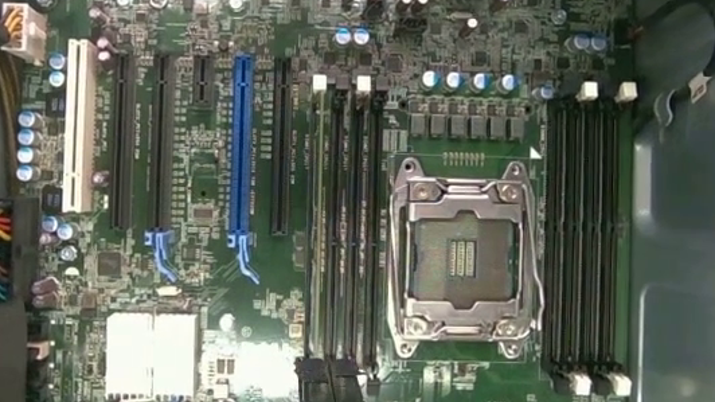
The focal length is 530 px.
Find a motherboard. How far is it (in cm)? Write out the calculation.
Pixel: (374, 174)
Edges: (45, 221), (630, 214)
Span in pixels = sqrt((630 - 45)^2 + (221 - 214)^2) = 585 px
Real span ≈ 30.4 cm
Depth = focal length * real span / span in pixels = 530 * 30.4 / 585 = 27.5 cm
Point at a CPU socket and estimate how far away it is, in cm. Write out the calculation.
Pixel: (463, 277)
Edges: (465, 340), (467, 178)
Span in pixels = sqrt((467 - 465)^2 + (340 - 178)^2) = 162 px
Real span ≈ 8.3 cm
Depth = focal length * real span / span in pixels = 530 * 8.3 / 162 = 27.2 cm
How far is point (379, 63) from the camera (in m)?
0.278
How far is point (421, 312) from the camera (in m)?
0.271
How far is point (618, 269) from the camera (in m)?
0.276
